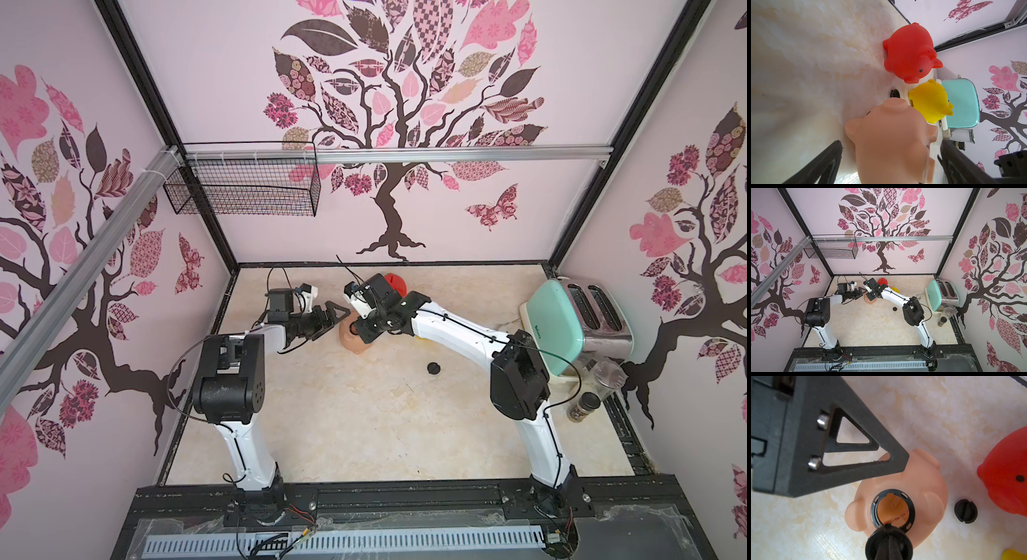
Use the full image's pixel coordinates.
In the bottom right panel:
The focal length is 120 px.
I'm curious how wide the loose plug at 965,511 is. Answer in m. Roughly 0.035 metres.
